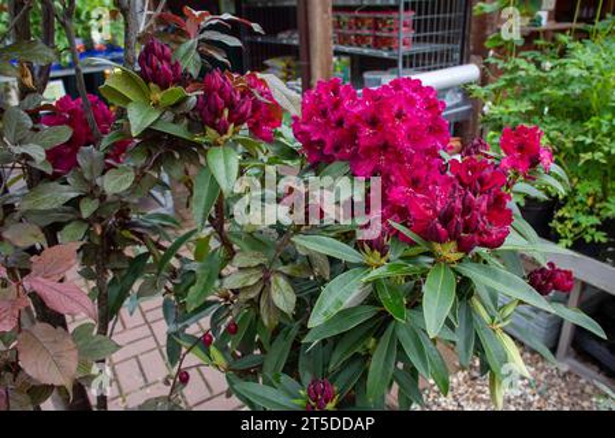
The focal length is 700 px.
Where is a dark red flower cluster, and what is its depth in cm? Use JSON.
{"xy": [409, 160], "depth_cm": 93.2}
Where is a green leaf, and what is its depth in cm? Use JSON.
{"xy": [503, 284], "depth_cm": 85.8}
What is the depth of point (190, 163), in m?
0.937
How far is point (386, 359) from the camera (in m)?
0.980
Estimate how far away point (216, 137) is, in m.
0.905
